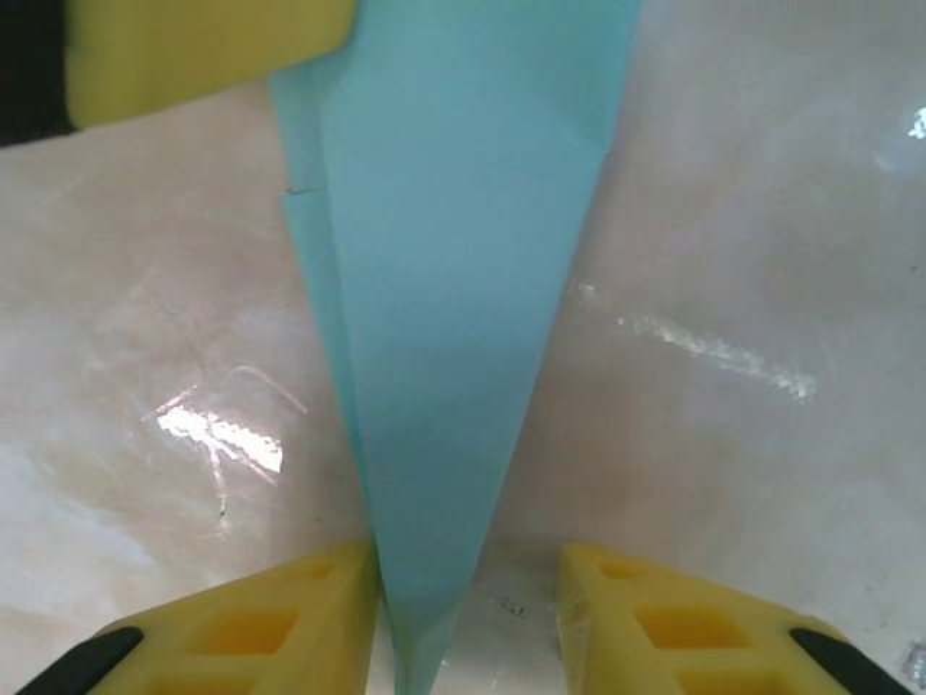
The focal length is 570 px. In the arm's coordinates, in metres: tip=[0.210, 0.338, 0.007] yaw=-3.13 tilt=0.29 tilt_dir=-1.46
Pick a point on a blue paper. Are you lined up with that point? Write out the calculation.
Blue paper: at (449, 138)
Spot straight below the gripper: (467, 569)
Offset right in the image ~ -0.002 m
Offset up in the image ~ 0.065 m
Image right, in the arm's axes = (cos(yaw), sin(yaw)) = (cos(-3.13), sin(-3.13)) = (-1.000, -0.012)
Image up, in the arm's axes = (-sin(yaw), cos(yaw)) = (0.012, -1.000)
Move = offset right * image right + offset up * image up = -0.002 * (-1.000, -0.012) + 0.065 * (0.012, -1.000) = (0.003, -0.065) m
Target = tip + move = (0.210, 0.338) + (0.003, -0.065) = (0.213, 0.273) m
Length of the move = sqrt(0.003**2 + (-0.065)**2) = 0.065 m
Lined up (within 0.02 m)? 0.065 >= 0.02, so no
